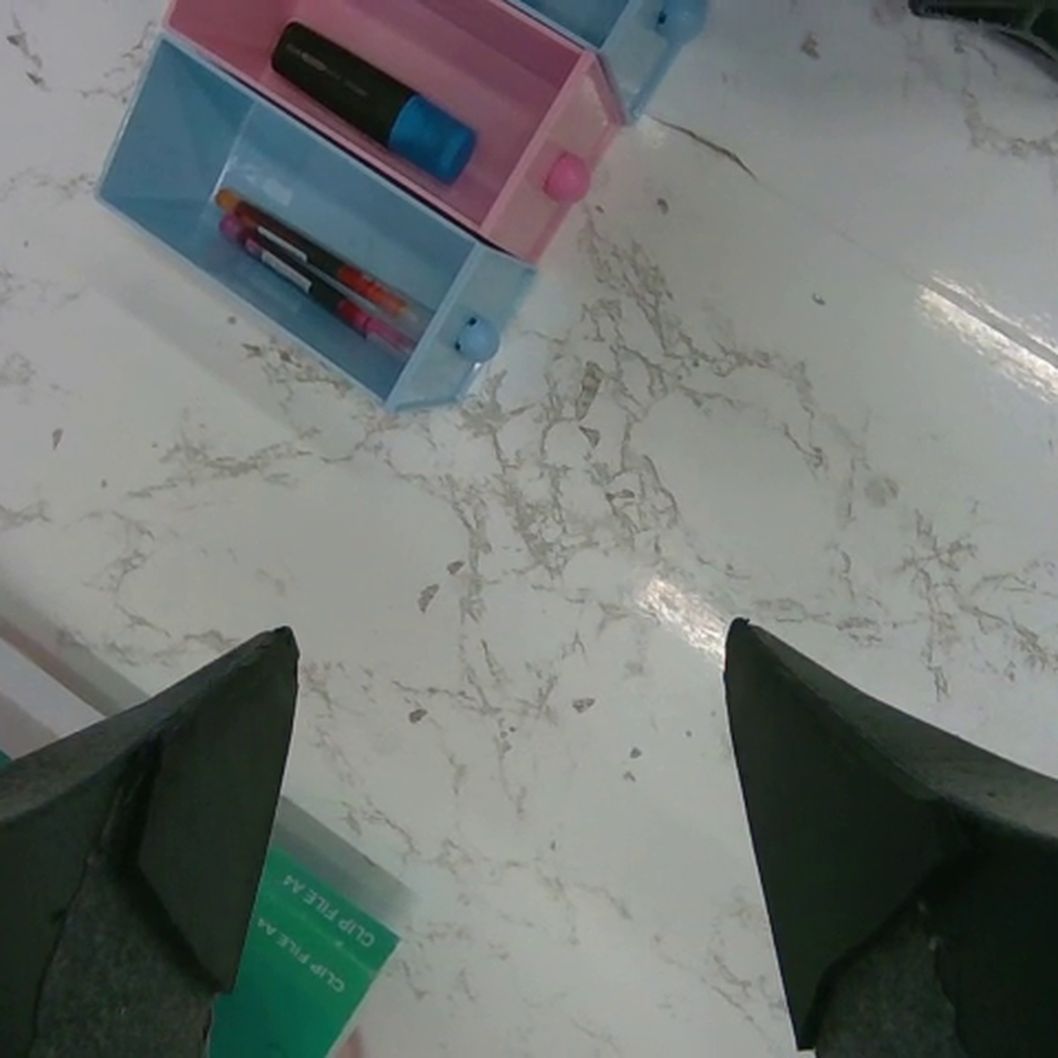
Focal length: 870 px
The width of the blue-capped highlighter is 2.6 centimetres.
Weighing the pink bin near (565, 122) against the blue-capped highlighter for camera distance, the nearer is the pink bin.
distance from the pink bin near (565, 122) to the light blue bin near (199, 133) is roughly 18.3 centimetres
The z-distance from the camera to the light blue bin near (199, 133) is 39.3 centimetres.
